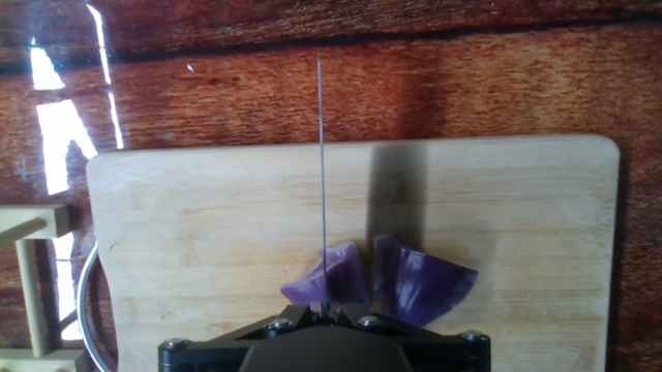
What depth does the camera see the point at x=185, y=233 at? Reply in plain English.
In camera coordinates, the point at x=185, y=233 has a depth of 31.0cm.
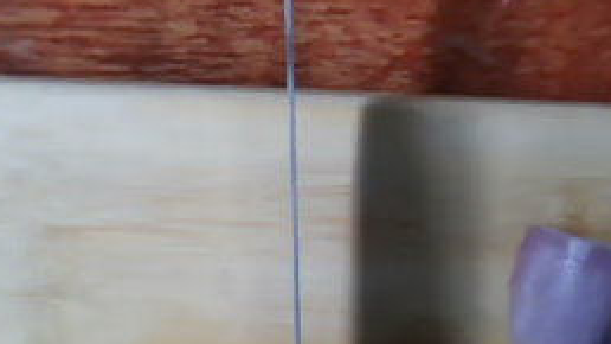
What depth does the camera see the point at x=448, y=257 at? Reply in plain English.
In camera coordinates, the point at x=448, y=257 has a depth of 28.5cm.
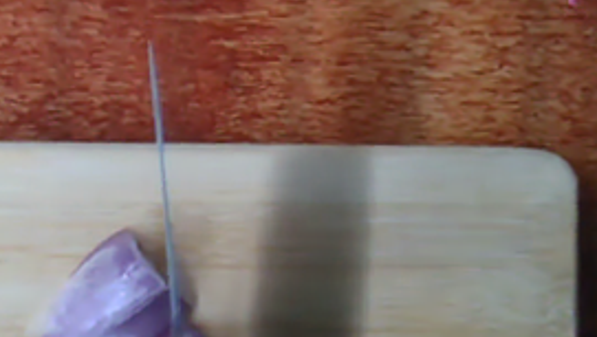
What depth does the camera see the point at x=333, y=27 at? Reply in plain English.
In camera coordinates, the point at x=333, y=27 has a depth of 33.4cm.
